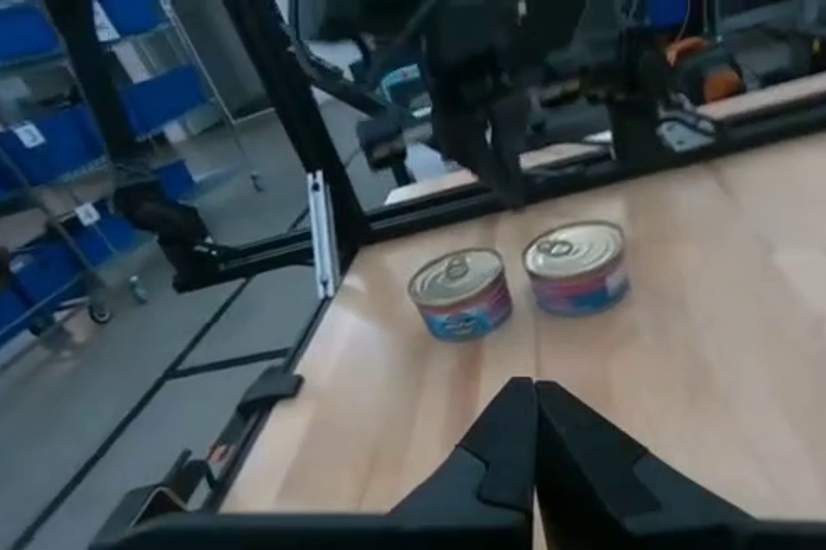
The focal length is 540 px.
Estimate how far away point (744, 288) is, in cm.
40.8
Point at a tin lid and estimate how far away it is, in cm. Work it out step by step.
Pixel: (579, 246)
Edge pixels: (525, 266), (621, 234)
Apparent size = √((621 − 525)² + (266 − 234)²) = 101 px
Real size ≈ 8.3 cm
Depth = focal length × real size ÷ apparent size = 540 × 8.3 ÷ 101 = 44.4 cm
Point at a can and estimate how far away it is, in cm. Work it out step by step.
Pixel: (460, 293)
Edge pixels: (419, 310), (506, 281)
Apparent size = √((506 − 419)² + (310 − 281)²) = 92 px
Real size ≈ 7.5 cm
Depth = focal length × real size ÷ apparent size = 540 × 7.5 ÷ 92 = 44.0 cm
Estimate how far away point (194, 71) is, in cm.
441.2
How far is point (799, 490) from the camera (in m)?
0.268
